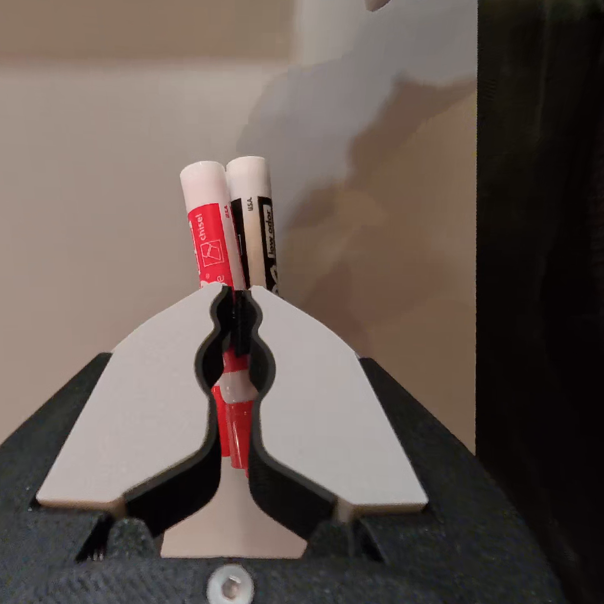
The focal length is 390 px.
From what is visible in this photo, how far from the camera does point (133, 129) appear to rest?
0.709ft

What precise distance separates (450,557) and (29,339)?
22.9 centimetres

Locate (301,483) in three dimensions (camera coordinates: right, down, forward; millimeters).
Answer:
(-1, 31, 66)

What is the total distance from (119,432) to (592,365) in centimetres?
25.8

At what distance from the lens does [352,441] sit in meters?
0.076

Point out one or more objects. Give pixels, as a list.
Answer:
- thin black strip (240,330)

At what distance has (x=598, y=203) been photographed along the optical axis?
0.775 feet

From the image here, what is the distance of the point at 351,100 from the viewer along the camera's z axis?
22.4 centimetres

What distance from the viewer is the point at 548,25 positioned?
29.3 centimetres

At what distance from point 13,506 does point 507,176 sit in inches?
11.90

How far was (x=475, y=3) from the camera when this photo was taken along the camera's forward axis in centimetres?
23.2

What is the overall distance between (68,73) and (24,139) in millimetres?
47

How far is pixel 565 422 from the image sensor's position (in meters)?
0.263

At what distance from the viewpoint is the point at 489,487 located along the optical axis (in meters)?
0.071

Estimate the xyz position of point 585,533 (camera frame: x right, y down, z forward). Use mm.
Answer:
(168, 143, 267)
